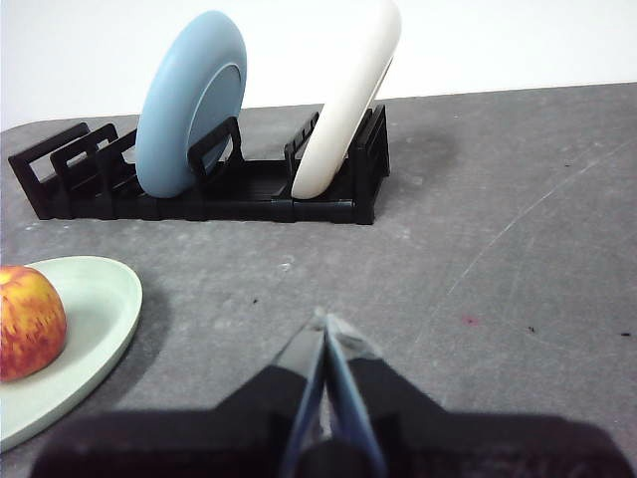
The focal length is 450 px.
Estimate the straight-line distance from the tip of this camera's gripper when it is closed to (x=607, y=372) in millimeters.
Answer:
201

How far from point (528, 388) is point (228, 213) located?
320 millimetres

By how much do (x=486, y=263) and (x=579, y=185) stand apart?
15.5cm

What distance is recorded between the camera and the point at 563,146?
0.500 m

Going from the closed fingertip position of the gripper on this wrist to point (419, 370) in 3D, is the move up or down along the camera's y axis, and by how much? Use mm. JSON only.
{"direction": "down", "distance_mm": 55}

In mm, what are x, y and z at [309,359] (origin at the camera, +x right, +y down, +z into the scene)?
(-4, 27, 99)

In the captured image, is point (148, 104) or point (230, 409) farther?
point (148, 104)

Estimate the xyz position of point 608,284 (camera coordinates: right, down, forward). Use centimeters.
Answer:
(19.2, 3.2, 30.8)

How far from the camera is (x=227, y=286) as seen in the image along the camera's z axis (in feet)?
1.210

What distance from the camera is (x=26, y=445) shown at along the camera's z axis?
266mm

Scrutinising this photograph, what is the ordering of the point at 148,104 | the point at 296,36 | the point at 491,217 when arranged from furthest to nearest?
the point at 296,36 → the point at 491,217 → the point at 148,104

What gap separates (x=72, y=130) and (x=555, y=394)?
0.583m

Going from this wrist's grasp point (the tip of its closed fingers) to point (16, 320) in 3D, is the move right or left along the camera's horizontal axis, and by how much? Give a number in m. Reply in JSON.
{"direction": "left", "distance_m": 0.193}

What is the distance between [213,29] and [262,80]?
1.317ft

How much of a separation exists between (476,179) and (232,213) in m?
0.254

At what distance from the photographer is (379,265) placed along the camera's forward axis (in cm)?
36.5

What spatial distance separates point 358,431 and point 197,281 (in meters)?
0.320

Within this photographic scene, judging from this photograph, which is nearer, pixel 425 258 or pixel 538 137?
pixel 425 258

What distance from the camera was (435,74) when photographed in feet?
2.347

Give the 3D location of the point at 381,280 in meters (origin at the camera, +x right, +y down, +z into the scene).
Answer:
(0.043, 0.033, 0.349)

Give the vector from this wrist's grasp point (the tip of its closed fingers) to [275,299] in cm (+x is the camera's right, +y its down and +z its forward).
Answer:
(-4.0, 2.2, 21.3)

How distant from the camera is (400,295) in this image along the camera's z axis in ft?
1.087

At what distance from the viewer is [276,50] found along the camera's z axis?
0.757m

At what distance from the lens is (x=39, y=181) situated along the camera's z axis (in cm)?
51.0

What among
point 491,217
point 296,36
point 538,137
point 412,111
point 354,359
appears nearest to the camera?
point 354,359

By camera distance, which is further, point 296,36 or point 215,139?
point 296,36

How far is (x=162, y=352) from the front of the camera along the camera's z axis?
1.035 feet
